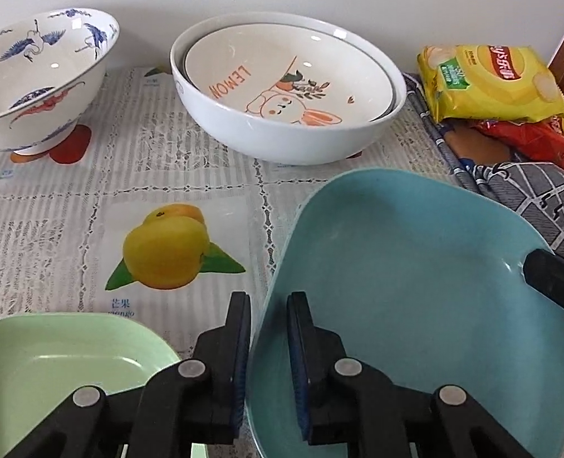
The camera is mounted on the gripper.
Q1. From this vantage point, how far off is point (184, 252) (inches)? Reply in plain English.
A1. Looking through the camera, point (184, 252) is about 8.3in away.

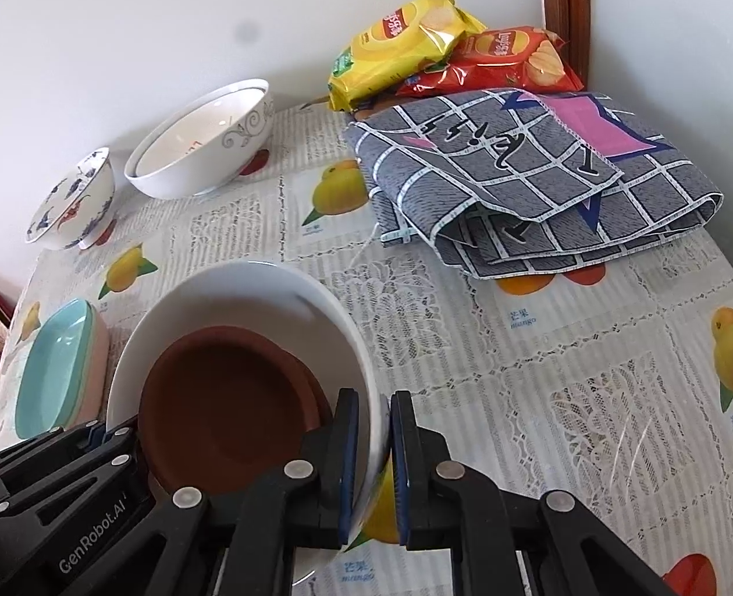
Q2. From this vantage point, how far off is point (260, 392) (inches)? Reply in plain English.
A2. Looking through the camera, point (260, 392) is about 4.8in away.

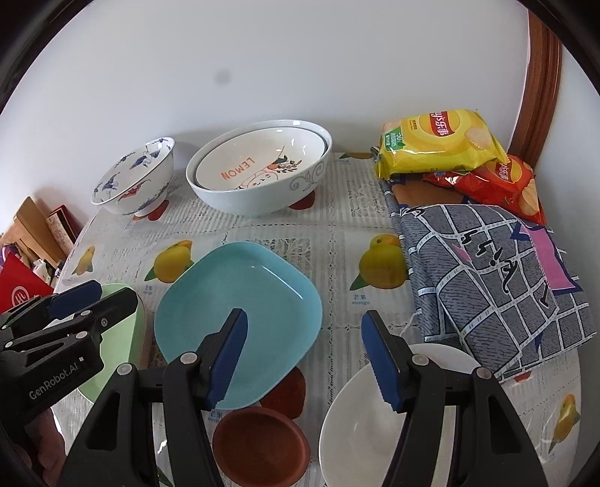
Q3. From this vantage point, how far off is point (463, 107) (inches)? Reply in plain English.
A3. Looking through the camera, point (463, 107) is about 11.3in away.

